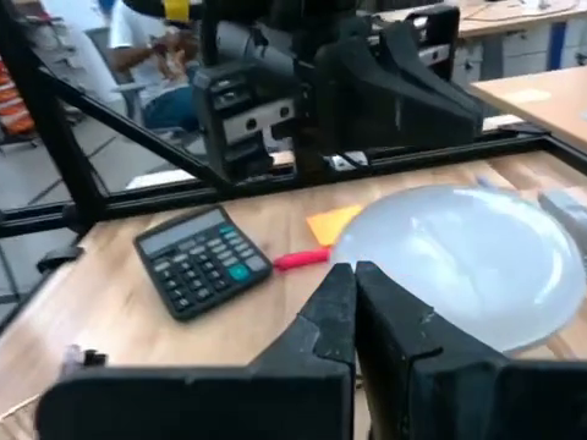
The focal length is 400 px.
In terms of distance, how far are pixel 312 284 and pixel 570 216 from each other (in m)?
0.252

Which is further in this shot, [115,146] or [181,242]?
[115,146]

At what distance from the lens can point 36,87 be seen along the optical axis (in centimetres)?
53.6

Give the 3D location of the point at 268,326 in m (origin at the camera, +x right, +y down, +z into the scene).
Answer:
(-0.022, 0.098, 0.367)

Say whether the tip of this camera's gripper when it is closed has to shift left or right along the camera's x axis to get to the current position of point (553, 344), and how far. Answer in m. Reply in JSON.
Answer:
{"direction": "right", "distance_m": 0.182}

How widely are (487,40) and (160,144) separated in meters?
1.827

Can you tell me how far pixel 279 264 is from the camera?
438 mm

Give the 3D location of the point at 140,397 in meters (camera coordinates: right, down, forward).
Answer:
(-0.013, 0.015, 0.035)

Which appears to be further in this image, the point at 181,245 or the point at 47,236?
the point at 47,236

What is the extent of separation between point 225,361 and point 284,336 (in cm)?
29.8

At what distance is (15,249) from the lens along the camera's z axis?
25.25 inches

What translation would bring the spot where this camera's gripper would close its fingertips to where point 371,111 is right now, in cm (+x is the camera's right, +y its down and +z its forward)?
(2.2, -7.2, 8.9)

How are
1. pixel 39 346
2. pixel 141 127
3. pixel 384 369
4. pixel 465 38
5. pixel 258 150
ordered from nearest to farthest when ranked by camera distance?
1. pixel 384 369
2. pixel 258 150
3. pixel 39 346
4. pixel 141 127
5. pixel 465 38

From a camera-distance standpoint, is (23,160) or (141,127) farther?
(23,160)

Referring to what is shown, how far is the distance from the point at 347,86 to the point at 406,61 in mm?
32

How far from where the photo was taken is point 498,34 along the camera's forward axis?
1797mm

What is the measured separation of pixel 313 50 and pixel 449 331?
17.1cm

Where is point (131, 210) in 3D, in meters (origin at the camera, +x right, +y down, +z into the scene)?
(-0.250, -0.014, 0.630)

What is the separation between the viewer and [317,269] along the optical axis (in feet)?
1.404

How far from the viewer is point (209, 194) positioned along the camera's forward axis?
2.027 feet

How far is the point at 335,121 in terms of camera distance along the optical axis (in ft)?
0.676

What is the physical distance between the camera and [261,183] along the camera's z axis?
613mm

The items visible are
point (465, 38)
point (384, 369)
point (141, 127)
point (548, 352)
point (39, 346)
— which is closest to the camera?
point (384, 369)

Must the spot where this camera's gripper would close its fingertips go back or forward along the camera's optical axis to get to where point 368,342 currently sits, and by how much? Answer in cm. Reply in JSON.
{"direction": "back", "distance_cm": 2.3}

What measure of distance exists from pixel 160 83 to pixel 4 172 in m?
2.242

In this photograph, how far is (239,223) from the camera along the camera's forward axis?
553mm

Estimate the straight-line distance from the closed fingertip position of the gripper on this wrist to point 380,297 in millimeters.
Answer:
28
